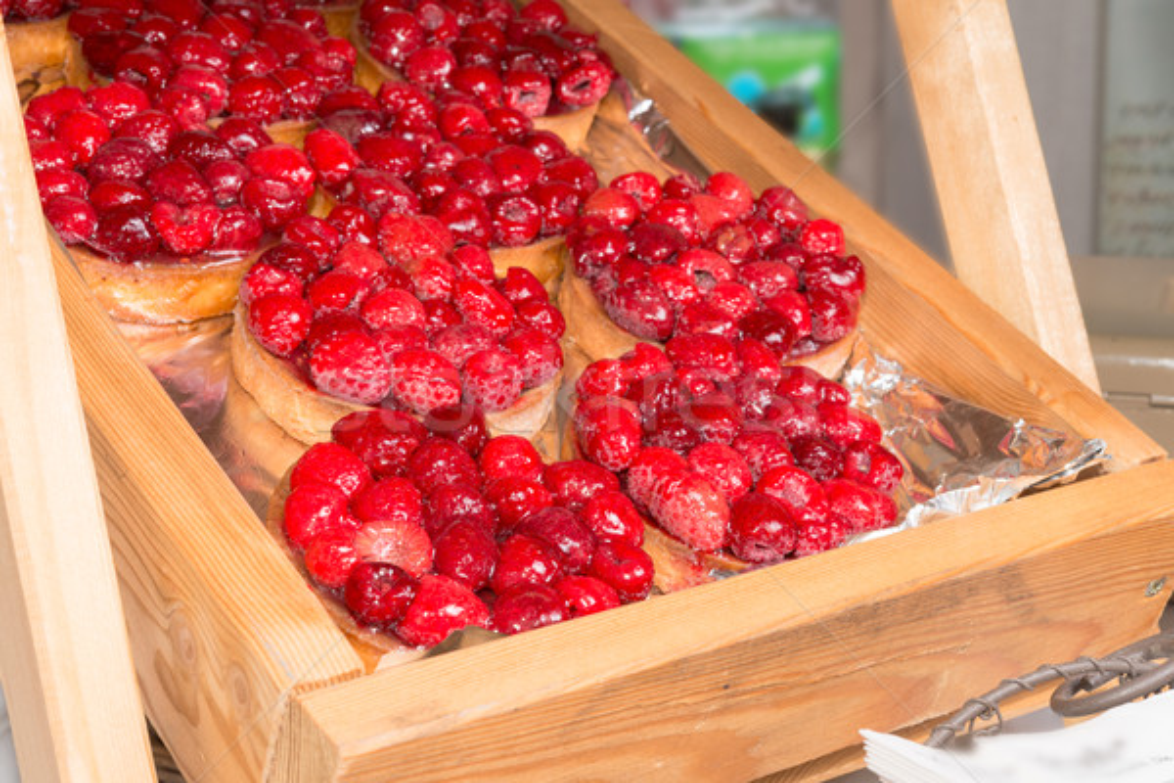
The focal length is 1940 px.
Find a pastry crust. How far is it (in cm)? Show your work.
Location: (327, 410)
Edges: (237, 378), (542, 421)
Apparent size = √((542 - 237)² + (421 - 378)²) = 308 px
True size ≈ 9.3 cm
Depth = focal length × true size / apparent size = 1940 × 9.3 / 308 = 58.6 cm
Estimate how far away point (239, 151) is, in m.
0.646
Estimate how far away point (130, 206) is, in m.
0.606
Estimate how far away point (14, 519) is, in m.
0.430
